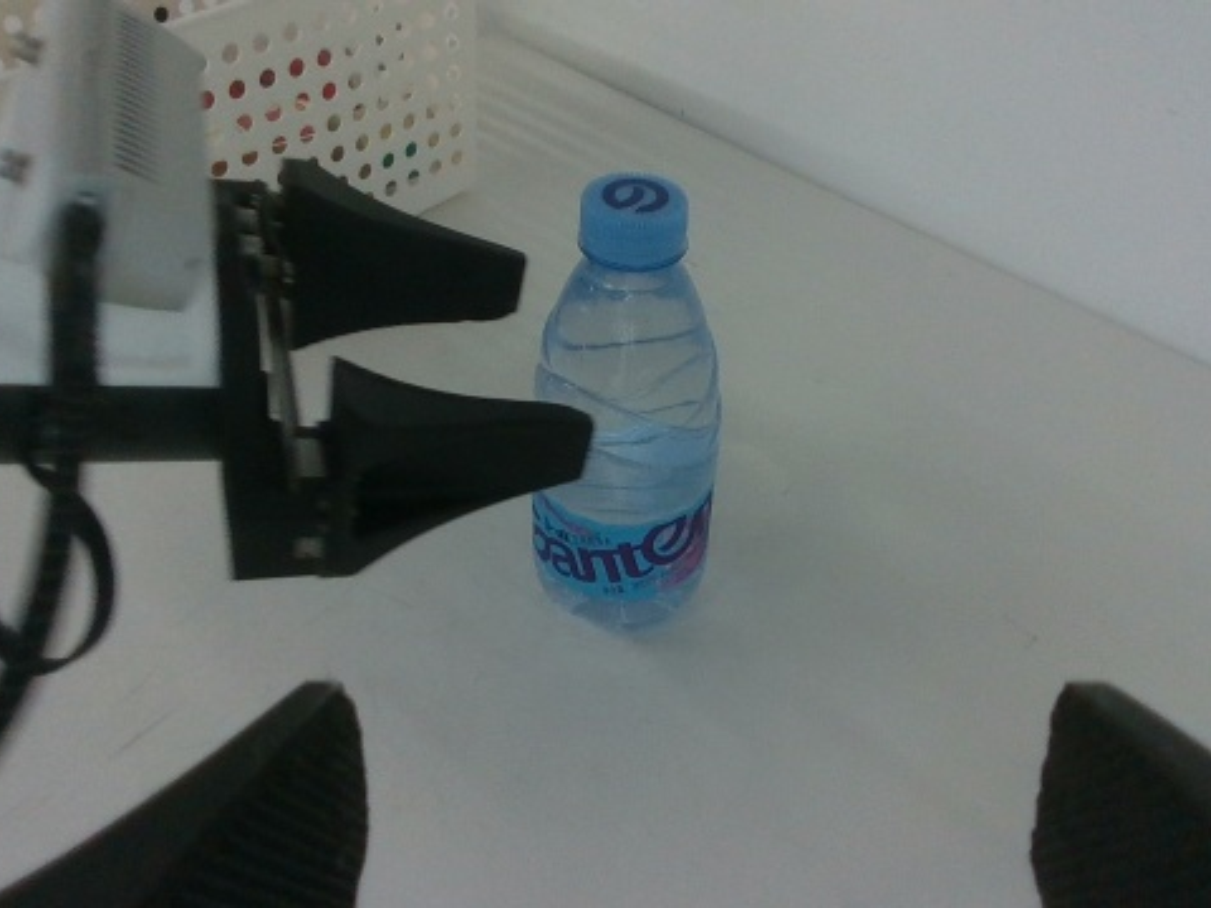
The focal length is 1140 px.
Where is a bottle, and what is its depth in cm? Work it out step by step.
Position in the image: (629, 414)
Edge pixels: (540, 399), (719, 402)
Apparent size = √((719 − 540)² + (402 − 399)²) = 179 px
Actual size ≈ 5.6 cm
Distance from the camera = focal length × actual size / apparent size = 1140 × 5.6 / 179 = 35.7 cm
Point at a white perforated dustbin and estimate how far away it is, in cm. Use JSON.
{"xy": [346, 102], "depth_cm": 54.6}
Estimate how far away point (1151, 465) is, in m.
0.490
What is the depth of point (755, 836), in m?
0.354
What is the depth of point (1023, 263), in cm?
59.3
